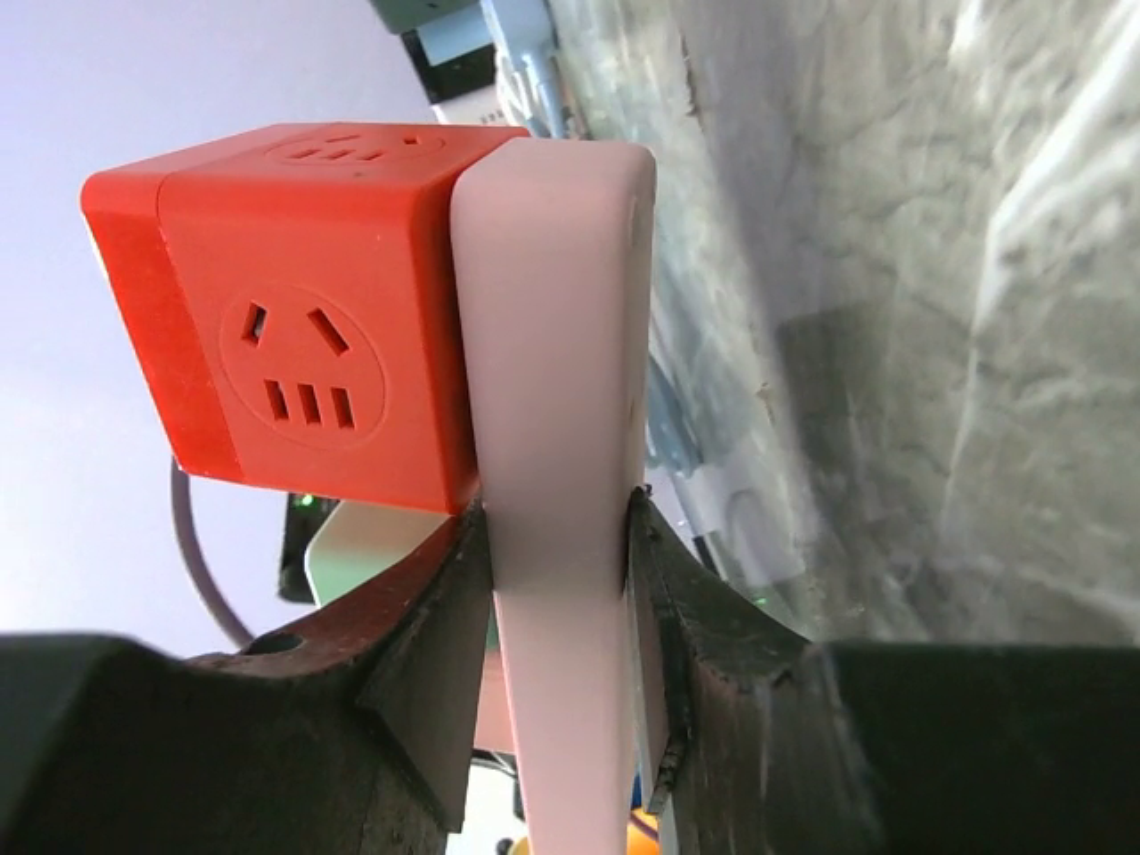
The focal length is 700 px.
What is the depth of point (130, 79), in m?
0.596
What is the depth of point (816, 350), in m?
0.116
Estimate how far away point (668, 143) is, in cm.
17.7
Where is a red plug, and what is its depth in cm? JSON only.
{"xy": [278, 257], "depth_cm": 10.1}
